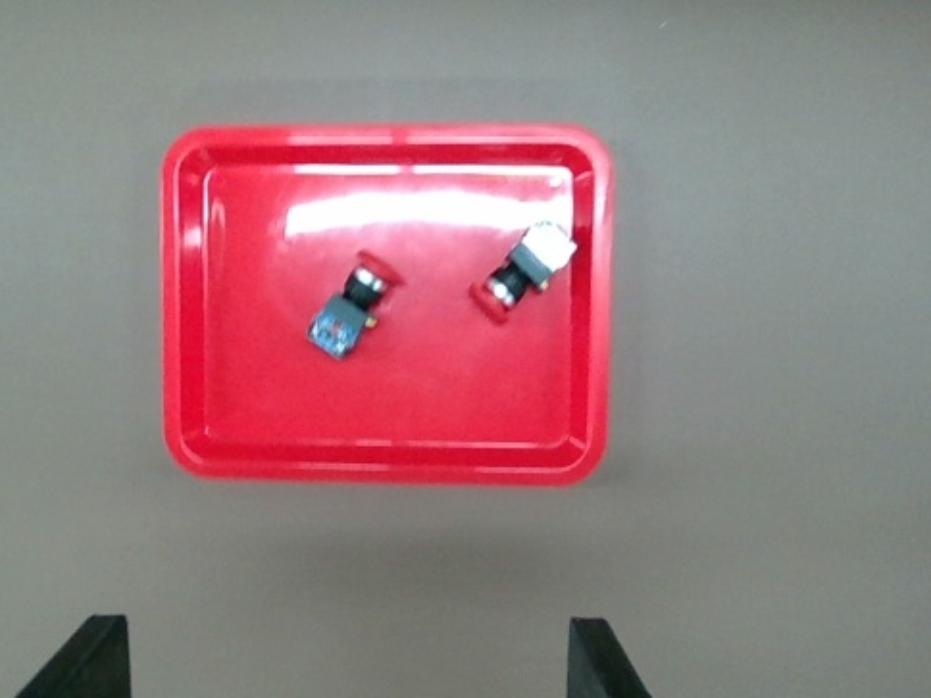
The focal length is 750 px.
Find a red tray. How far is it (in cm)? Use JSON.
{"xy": [445, 393], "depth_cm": 58.1}
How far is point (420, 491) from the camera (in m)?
0.588
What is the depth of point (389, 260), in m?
0.578
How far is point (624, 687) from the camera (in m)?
0.122
